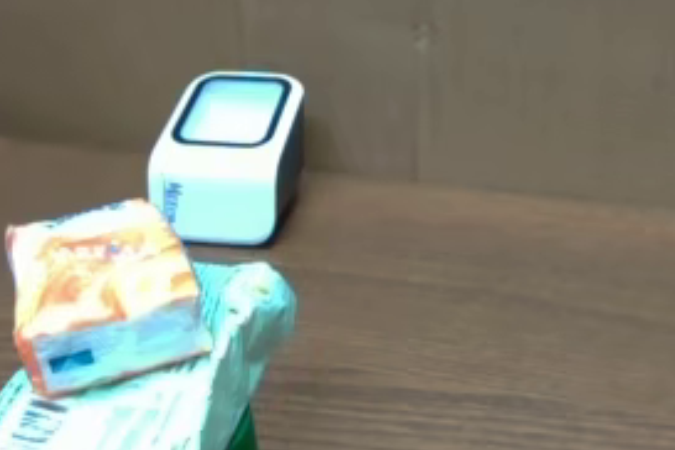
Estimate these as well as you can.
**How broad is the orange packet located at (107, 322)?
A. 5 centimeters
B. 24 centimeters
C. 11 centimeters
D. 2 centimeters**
A

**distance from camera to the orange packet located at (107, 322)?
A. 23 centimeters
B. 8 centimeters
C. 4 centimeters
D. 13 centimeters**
A

